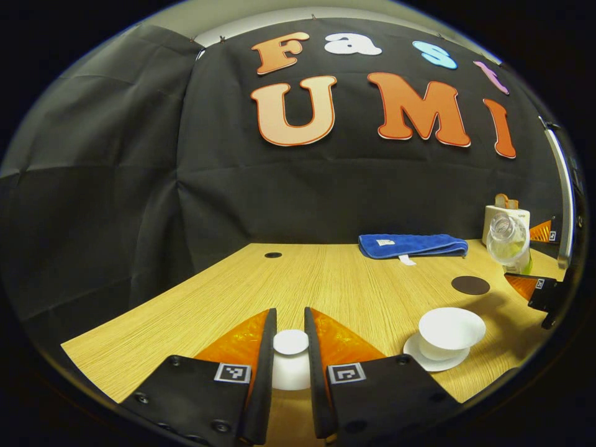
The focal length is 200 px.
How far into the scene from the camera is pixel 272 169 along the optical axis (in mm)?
650

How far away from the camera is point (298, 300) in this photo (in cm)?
34.5

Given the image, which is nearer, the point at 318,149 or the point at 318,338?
the point at 318,338

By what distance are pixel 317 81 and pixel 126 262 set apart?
92.3 cm

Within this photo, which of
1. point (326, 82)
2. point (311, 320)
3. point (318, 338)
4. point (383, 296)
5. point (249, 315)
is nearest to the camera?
point (318, 338)

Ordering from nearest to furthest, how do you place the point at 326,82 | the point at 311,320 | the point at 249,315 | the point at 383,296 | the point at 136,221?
the point at 311,320, the point at 249,315, the point at 383,296, the point at 136,221, the point at 326,82

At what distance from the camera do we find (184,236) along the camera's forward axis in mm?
683

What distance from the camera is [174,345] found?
18.0 centimetres

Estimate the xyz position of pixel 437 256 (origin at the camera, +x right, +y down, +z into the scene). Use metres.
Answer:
(0.423, 0.110, 0.485)

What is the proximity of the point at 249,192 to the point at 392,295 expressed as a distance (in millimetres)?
571

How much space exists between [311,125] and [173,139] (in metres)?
0.512

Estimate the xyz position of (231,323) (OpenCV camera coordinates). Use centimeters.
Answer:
(-10.1, 17.7, 26.1)

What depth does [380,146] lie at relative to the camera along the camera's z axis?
0.563 metres

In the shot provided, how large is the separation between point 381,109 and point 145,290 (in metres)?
1.034

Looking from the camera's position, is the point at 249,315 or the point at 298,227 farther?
the point at 298,227

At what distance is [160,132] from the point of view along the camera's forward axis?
0.506 meters

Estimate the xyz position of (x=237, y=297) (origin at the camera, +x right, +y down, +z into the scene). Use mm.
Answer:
(-117, 163, 351)

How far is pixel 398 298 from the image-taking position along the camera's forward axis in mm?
317

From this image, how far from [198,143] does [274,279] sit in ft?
2.022

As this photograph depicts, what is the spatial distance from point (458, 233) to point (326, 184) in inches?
21.40

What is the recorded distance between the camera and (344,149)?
23.43 inches

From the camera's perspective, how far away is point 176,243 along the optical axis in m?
0.637

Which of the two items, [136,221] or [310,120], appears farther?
[310,120]
